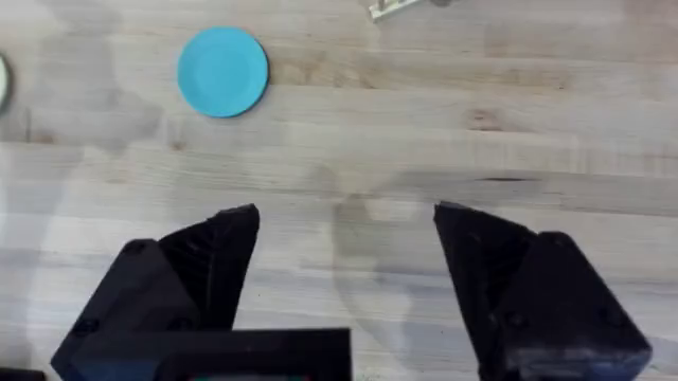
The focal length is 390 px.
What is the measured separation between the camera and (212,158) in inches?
19.19

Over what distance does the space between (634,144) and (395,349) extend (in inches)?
14.78

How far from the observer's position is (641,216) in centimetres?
45.6

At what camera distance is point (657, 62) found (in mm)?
463

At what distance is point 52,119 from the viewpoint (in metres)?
0.501

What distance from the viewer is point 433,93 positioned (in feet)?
1.560

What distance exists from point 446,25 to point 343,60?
0.134 metres

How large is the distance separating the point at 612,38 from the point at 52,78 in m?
0.705

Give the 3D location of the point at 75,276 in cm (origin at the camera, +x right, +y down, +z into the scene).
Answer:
(-34.0, 11.7, 49.1)

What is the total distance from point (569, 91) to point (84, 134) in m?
0.608

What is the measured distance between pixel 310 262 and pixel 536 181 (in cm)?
28.9

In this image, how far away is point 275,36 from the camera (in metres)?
0.490

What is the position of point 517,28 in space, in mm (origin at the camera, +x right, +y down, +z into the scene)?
(212, -192, 474)

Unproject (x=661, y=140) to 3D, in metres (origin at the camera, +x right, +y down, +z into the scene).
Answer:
(0.376, -0.053, 0.459)

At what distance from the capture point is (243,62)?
0.485m

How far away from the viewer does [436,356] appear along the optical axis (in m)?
0.463

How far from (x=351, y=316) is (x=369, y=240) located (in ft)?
0.312

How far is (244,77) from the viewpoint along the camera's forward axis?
48.4 cm

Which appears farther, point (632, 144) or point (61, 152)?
point (61, 152)

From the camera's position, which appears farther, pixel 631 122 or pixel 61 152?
pixel 61 152
